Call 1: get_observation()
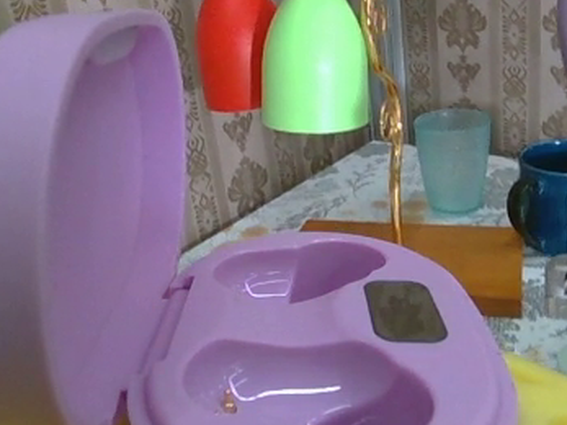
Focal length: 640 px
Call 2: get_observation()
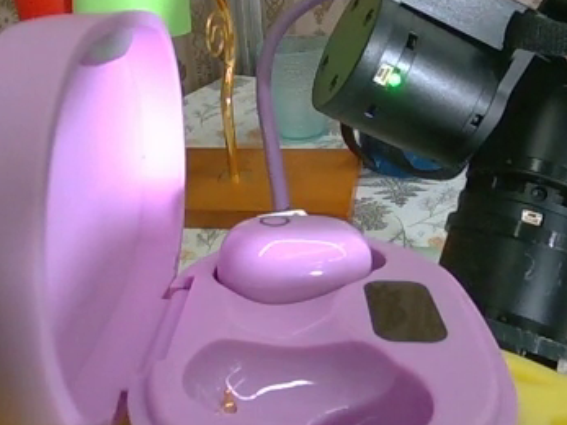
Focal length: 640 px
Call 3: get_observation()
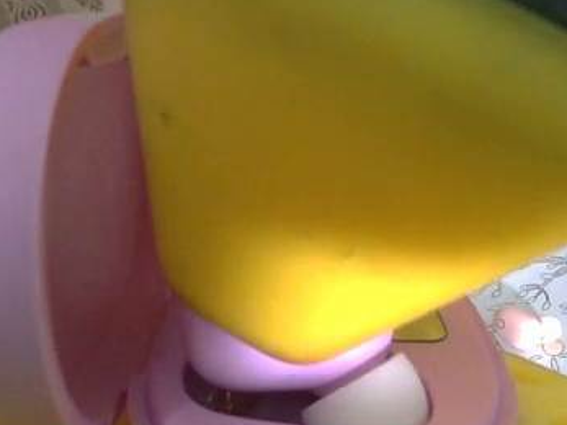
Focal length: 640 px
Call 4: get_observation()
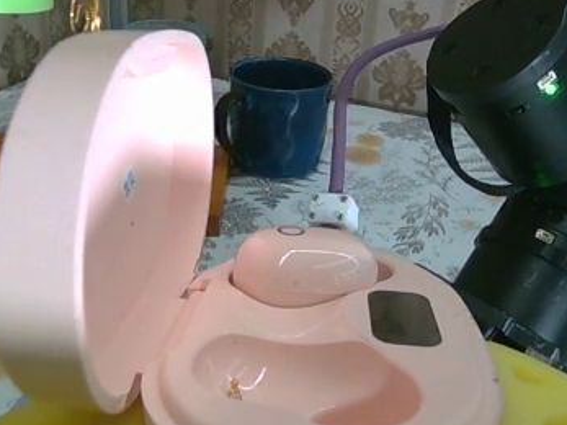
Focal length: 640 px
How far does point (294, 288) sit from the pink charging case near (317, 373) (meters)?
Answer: 0.016 m.
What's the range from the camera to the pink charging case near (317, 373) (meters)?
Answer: 0.070 m.
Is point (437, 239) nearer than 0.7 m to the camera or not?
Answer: Yes.
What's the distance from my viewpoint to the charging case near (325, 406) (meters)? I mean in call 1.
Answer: 0.068 m.
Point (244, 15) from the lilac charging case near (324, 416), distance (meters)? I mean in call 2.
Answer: 0.867 m.
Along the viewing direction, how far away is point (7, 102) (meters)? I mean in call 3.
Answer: 0.046 m.
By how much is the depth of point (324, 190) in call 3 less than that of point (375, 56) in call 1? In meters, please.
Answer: 0.434 m.
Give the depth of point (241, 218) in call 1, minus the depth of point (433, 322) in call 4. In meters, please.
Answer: 0.674 m.
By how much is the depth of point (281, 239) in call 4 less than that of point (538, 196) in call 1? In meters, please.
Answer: 0.450 m.
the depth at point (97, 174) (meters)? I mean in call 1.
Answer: 0.078 m.
